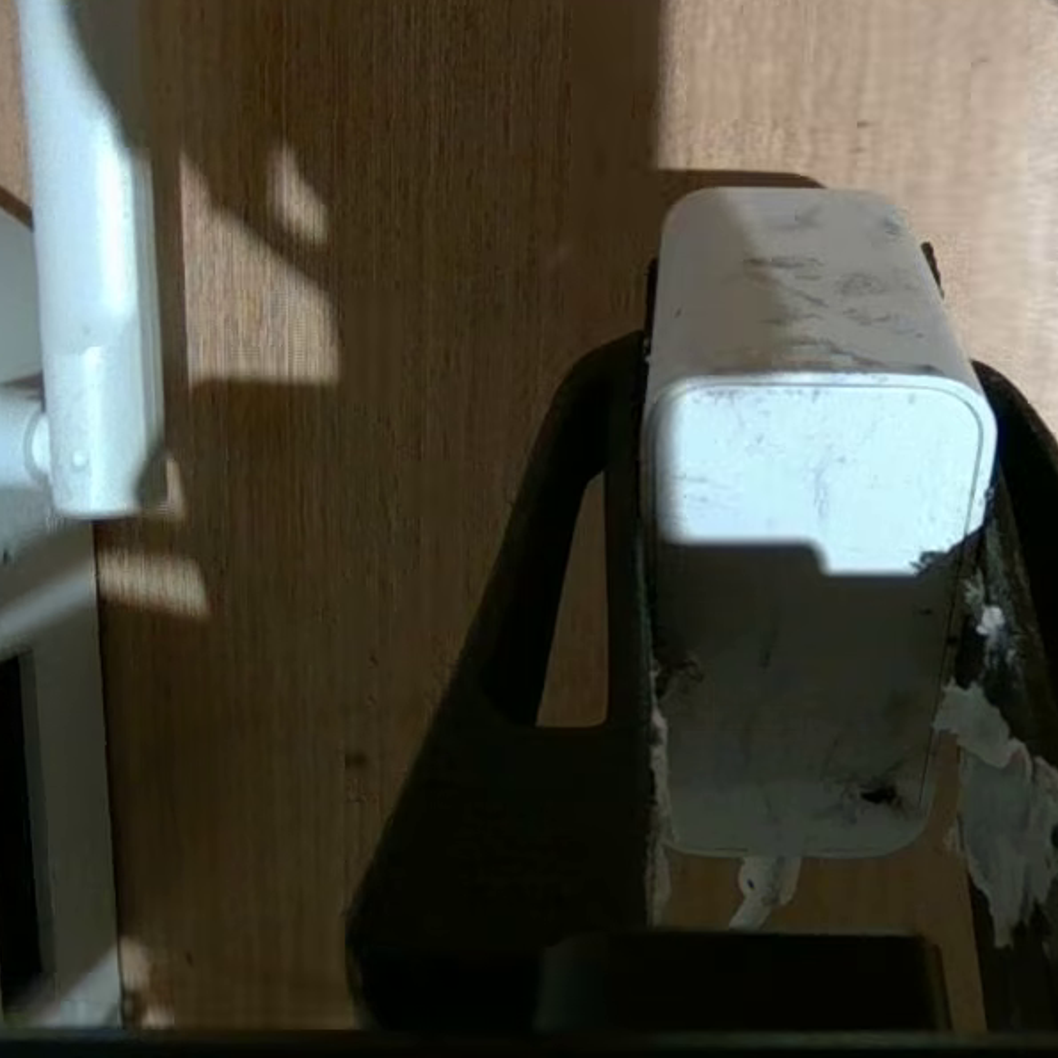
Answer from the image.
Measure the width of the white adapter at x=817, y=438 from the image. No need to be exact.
3 cm.
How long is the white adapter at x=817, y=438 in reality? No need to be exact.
7 cm.
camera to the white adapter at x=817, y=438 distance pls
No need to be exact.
10 cm.
